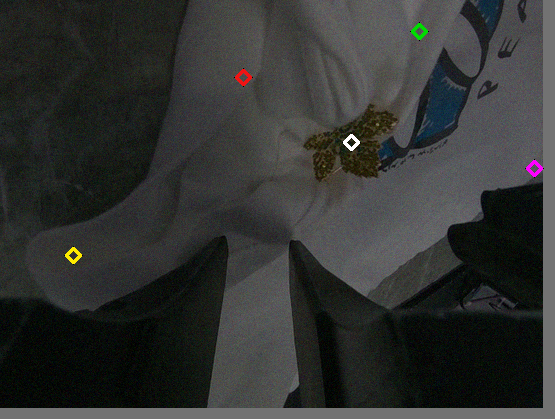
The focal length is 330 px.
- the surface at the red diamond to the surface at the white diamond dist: 6.0 centimetres
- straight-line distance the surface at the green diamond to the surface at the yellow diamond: 16.1 centimetres
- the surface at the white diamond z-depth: 15.3 centimetres
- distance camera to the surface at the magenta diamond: 45.8 centimetres
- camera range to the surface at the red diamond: 12.0 centimetres
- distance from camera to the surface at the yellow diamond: 13.0 centimetres
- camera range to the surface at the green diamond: 12.6 centimetres
